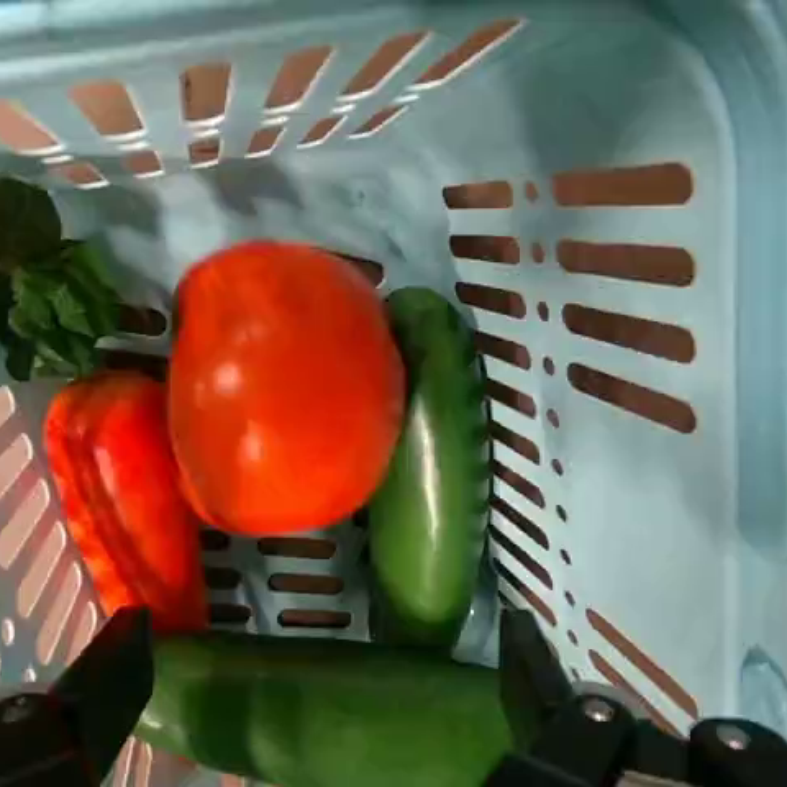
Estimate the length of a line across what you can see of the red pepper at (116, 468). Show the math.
Actual size: about 8.8 cm
Edge pixels: (92, 375), (159, 627)
Apparent size = sqrt((159 - 92)^2 + (627 - 375)^2) = 261 px
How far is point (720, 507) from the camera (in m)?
0.139
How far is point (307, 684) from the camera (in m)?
0.209
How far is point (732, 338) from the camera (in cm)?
12.4
